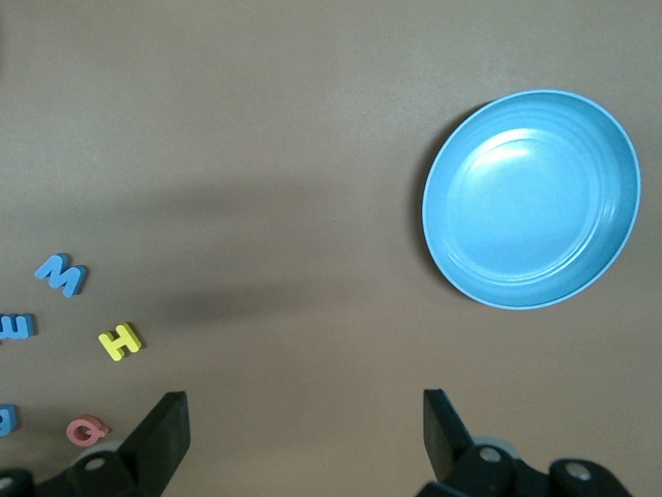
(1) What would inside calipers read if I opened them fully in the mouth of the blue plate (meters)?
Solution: 0.189
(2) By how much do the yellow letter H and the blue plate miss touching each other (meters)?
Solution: 0.296
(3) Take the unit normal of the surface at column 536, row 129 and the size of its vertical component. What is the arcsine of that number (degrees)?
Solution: 79
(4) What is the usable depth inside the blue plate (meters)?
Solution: 0.022
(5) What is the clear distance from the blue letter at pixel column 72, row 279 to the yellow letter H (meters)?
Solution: 0.045
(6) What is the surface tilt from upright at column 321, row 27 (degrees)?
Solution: 90
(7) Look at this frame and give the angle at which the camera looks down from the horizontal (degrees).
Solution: 77
